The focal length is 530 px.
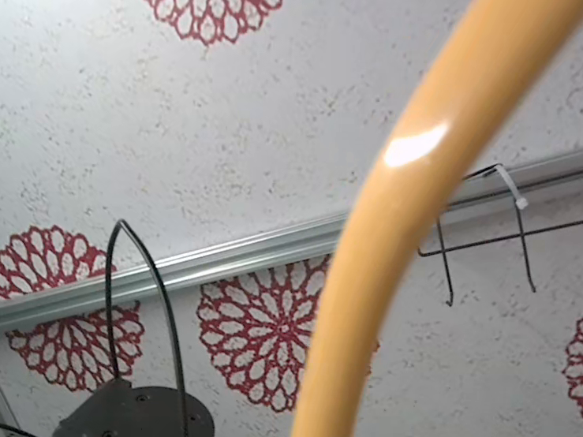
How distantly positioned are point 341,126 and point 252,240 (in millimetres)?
138

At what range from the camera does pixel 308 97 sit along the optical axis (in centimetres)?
52.3

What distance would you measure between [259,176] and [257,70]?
3.68 inches

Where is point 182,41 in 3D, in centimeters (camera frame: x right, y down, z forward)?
(-10.5, -15.5, 53.9)

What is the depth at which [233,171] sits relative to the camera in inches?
21.90

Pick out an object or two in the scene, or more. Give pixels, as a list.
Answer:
- hanger (412, 149)

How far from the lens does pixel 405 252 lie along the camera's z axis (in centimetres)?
6.1

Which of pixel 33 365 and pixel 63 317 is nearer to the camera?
pixel 63 317

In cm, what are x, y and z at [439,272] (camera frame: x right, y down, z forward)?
(14.9, 5.3, 53.3)

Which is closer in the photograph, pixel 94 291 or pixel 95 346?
pixel 94 291

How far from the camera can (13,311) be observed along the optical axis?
641mm

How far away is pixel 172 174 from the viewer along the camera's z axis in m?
0.573

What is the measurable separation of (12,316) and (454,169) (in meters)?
0.704

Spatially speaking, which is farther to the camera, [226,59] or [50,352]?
[50,352]

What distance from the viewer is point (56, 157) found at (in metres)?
0.600

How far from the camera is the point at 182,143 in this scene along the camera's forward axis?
22.13 inches

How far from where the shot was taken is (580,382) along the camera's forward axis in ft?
1.728

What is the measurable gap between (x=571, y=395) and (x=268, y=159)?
0.388m
